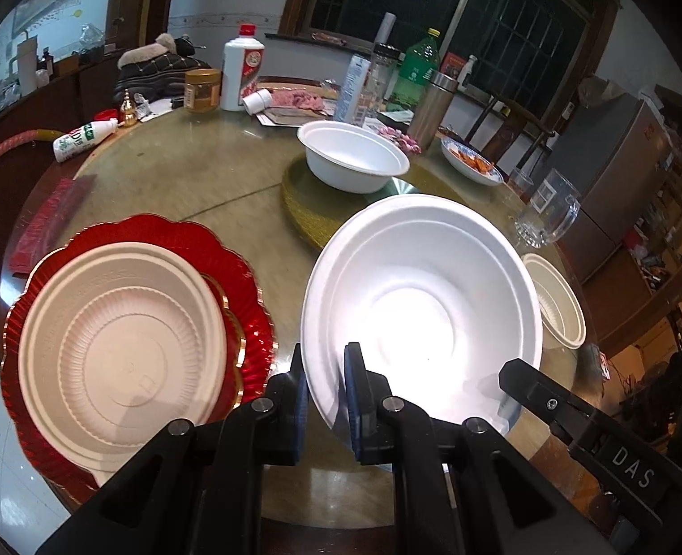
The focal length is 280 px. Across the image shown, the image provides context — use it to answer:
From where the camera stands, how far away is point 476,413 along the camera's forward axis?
0.402 feet

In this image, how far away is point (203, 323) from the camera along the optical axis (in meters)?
0.139

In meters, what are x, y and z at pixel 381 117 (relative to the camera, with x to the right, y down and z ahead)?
(0.108, -0.411, 0.622)

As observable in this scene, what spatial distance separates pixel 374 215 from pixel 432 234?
0.136ft

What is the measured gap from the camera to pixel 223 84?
0.395 meters

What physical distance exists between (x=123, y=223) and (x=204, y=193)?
0.546ft

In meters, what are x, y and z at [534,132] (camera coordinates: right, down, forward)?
(1.214, -0.889, 1.221)

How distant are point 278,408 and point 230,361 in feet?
0.270

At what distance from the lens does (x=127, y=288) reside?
0.156 metres

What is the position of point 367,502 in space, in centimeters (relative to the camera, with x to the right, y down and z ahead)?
(2.4, 18.0, 16.6)

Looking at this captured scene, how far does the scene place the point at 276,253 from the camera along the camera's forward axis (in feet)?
0.947

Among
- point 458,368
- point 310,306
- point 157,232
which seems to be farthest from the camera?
point 157,232

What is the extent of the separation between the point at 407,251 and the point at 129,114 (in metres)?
0.615

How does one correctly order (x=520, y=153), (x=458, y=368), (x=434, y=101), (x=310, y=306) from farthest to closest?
(x=520, y=153)
(x=434, y=101)
(x=458, y=368)
(x=310, y=306)

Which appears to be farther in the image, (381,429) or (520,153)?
(520,153)

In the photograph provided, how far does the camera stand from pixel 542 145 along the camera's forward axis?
132.8 cm

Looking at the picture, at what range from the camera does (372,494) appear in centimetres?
17.1

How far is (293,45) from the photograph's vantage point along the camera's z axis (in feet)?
3.822

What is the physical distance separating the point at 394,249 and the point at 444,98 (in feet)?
1.729

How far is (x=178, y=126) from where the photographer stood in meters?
0.398

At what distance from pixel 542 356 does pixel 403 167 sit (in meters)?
0.339

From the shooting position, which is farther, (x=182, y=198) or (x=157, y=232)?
(x=182, y=198)

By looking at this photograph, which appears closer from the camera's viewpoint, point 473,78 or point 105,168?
point 105,168
